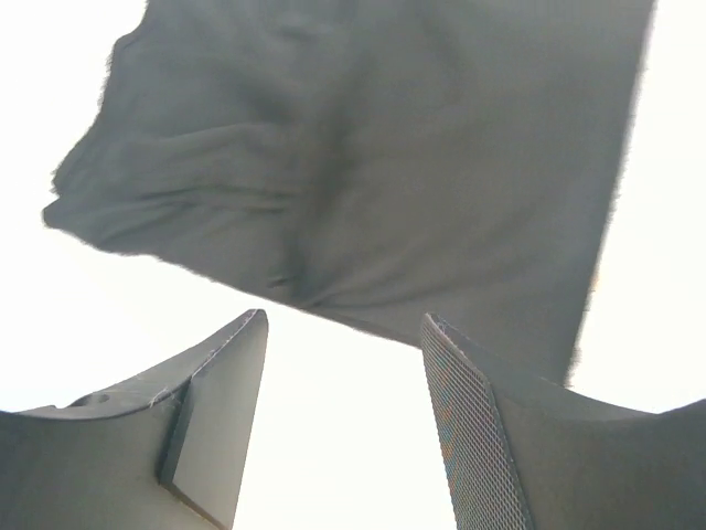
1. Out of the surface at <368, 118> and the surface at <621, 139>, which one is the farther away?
surface at <368, 118>
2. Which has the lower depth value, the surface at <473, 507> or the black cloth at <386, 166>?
surface at <473, 507>
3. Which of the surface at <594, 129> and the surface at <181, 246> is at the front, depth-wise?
surface at <594, 129>
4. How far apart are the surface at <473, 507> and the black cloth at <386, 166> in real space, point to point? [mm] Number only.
231
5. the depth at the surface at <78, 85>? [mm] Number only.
363
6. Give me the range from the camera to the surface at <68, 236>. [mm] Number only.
340
